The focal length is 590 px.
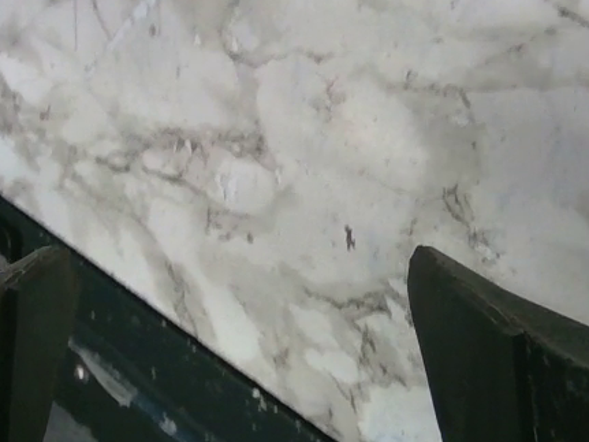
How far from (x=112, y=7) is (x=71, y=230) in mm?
143

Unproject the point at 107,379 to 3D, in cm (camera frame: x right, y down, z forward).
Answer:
(-11.8, 10.0, 37.3)

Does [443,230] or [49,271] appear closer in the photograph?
[49,271]

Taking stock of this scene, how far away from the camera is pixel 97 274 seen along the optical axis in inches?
14.09

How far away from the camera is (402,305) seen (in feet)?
0.75

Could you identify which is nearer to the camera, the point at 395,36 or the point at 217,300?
the point at 395,36

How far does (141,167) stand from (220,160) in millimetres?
59

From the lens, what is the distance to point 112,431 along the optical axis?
38.3 cm

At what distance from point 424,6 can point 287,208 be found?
9.9 cm

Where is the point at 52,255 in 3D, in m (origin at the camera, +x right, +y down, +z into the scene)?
(-0.056, 0.008, 0.134)

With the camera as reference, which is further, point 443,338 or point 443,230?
point 443,230

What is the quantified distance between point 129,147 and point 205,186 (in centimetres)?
5.9

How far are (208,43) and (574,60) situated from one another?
0.489 ft

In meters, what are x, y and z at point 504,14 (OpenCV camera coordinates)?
(0.064, -0.063, 0.181)

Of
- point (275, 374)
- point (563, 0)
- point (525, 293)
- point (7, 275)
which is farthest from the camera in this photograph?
point (275, 374)

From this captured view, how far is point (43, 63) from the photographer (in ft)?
1.11

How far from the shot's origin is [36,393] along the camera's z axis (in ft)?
0.40

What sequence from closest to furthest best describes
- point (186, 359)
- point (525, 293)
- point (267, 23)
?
1. point (525, 293)
2. point (267, 23)
3. point (186, 359)

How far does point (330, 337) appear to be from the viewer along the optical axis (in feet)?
0.84

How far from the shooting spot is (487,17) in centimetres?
18.4

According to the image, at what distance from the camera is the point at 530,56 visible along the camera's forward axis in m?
0.18

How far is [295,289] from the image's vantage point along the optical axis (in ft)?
0.86

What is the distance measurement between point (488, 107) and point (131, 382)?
267mm
